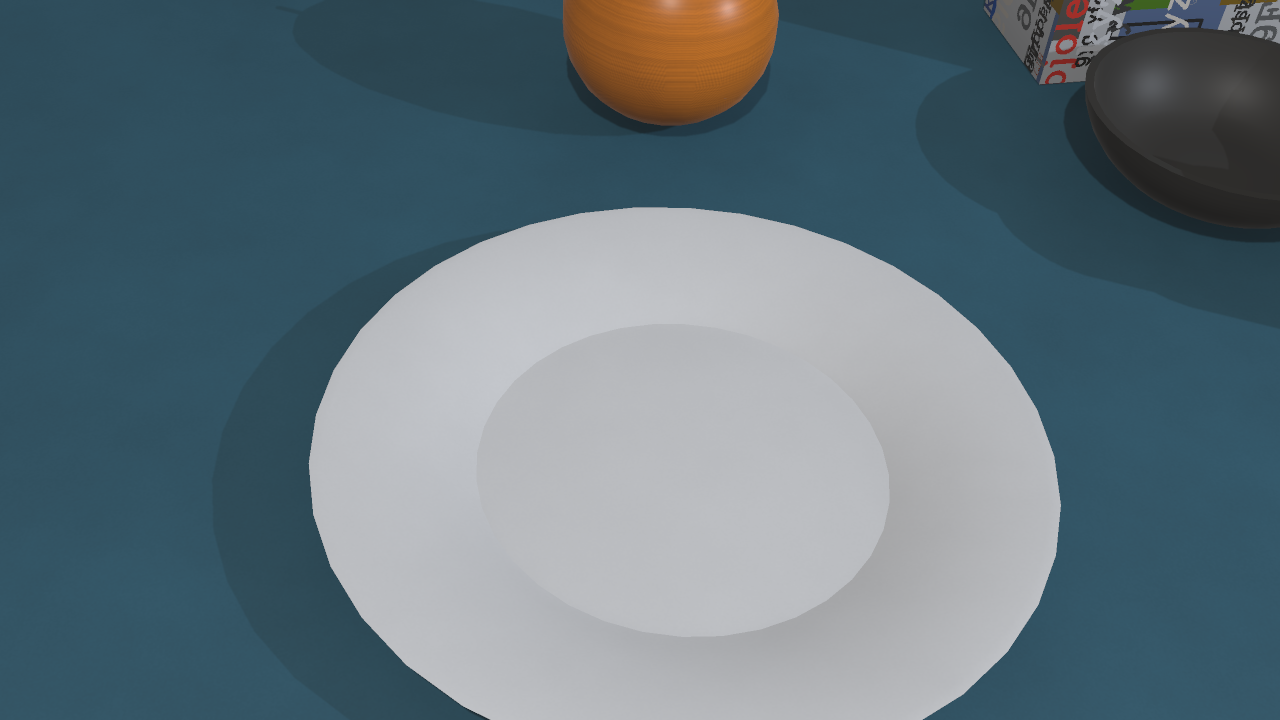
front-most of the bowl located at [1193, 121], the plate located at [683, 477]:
the plate
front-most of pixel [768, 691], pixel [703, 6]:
pixel [768, 691]
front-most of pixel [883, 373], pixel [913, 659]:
pixel [913, 659]
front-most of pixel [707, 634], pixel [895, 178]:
pixel [707, 634]
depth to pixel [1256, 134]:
504 millimeters
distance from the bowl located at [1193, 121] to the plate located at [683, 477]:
265 millimeters
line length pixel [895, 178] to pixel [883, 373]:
109 millimeters
